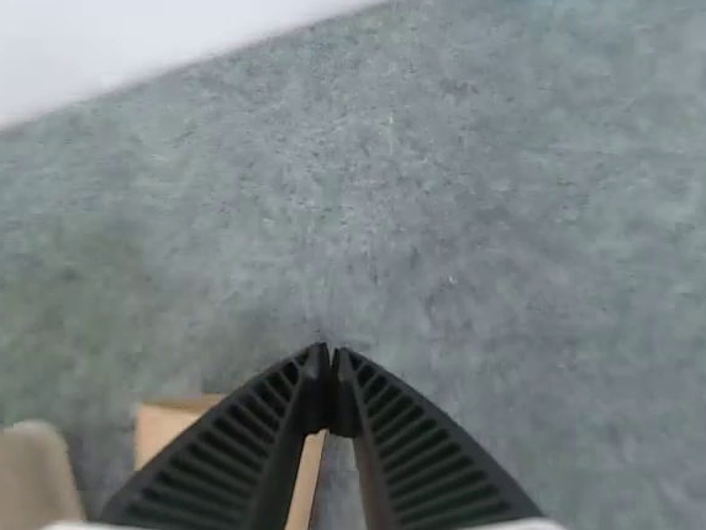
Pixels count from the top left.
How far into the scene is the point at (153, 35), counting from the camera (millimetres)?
299 millimeters.
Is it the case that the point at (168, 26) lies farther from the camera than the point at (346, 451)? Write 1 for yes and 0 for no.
1
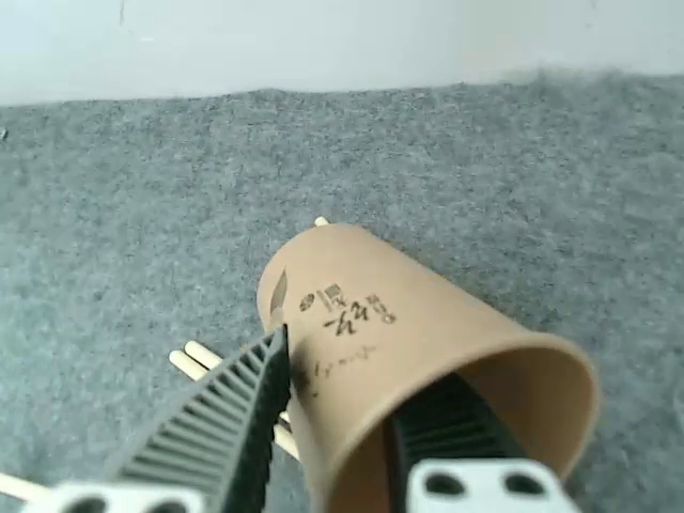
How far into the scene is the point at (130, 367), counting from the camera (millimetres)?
191 millimeters.
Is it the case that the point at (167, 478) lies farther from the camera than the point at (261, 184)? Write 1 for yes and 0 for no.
0
